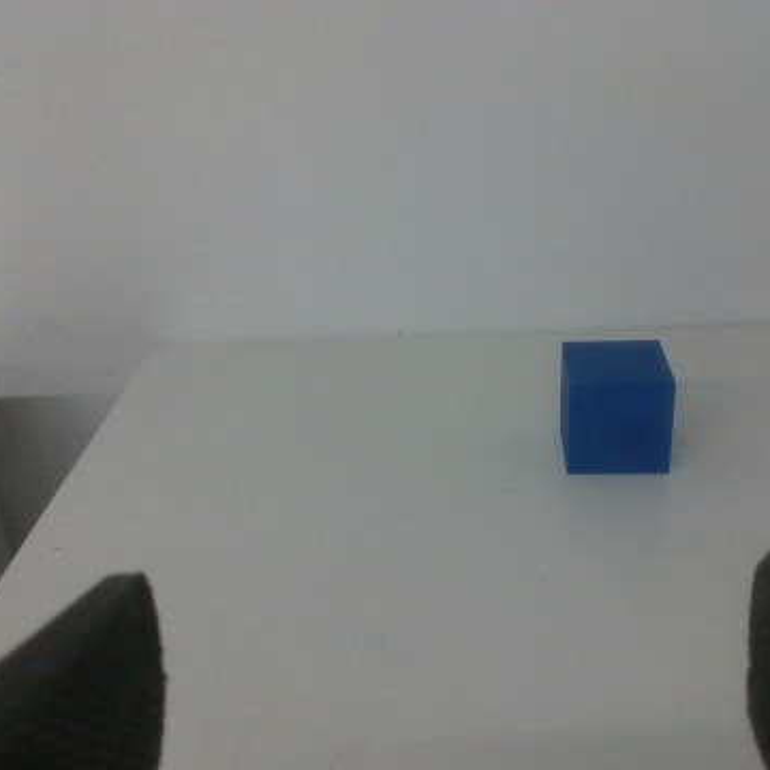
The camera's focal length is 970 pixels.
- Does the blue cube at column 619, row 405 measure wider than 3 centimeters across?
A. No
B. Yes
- B
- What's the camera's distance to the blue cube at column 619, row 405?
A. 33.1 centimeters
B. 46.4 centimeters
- B
